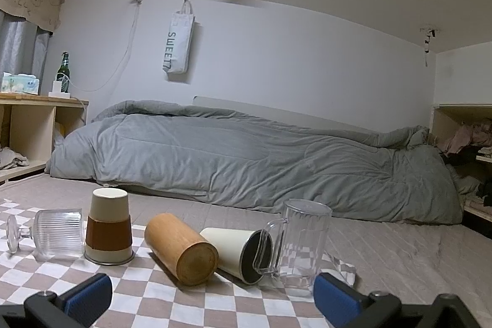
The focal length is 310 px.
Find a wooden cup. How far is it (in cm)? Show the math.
Position in the image: (186, 254)
Endpoints: (163, 264), (196, 232)
Apparent size = sqrt((196 - 163)^2 + (264 - 232)^2) = 46 px
True size: about 6.5 cm
Distance from the camera = focal length * true size / apparent size = 310 * 6.5 / 46 = 43.8 cm
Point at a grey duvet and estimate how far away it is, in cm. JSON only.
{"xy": [225, 158], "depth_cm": 121.6}
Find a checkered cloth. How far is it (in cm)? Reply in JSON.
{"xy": [221, 318], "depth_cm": 35.5}
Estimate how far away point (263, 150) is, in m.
1.292
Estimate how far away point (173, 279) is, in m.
0.430
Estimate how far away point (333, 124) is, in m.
1.508
